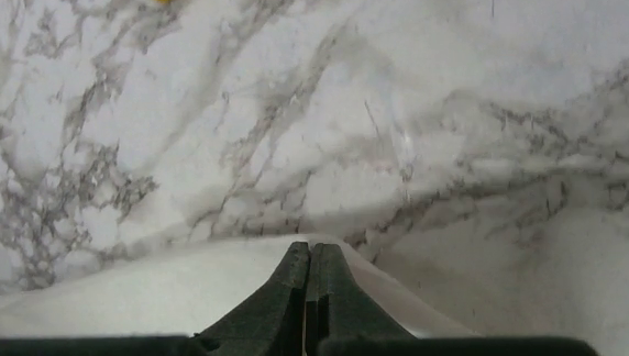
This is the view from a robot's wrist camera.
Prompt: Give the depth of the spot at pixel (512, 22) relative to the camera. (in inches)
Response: 8.2 in.

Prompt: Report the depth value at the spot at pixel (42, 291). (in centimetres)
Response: 52.2 cm.

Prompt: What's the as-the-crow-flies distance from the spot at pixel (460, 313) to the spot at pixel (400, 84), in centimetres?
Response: 12.3 cm.

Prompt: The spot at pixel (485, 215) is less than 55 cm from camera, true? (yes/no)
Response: Yes.

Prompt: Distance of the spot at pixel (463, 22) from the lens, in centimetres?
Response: 22.0 cm.

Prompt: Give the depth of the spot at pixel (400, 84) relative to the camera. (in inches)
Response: 9.6 in.

